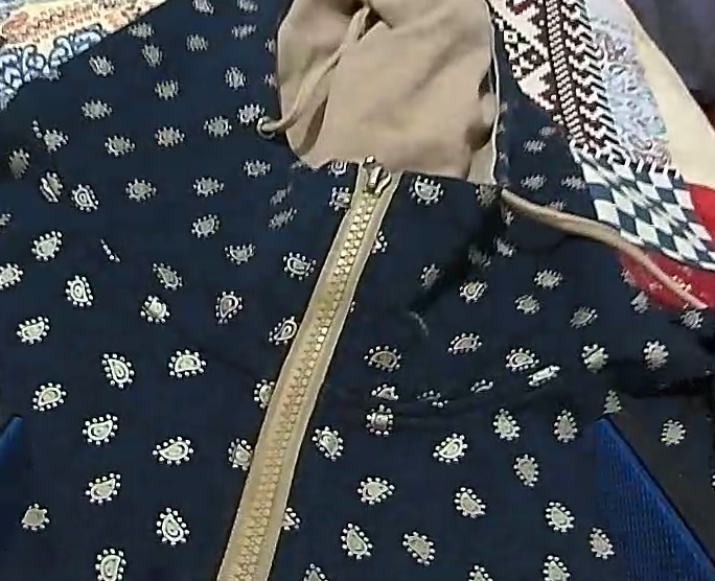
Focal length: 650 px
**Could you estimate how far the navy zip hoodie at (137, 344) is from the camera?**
around 0.208 meters

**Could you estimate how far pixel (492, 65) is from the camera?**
around 0.324 meters

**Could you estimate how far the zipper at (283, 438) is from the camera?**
around 0.204 meters

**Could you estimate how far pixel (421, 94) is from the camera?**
around 0.280 meters

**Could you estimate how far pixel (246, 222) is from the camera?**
around 0.246 meters

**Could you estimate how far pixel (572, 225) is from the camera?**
around 0.253 meters

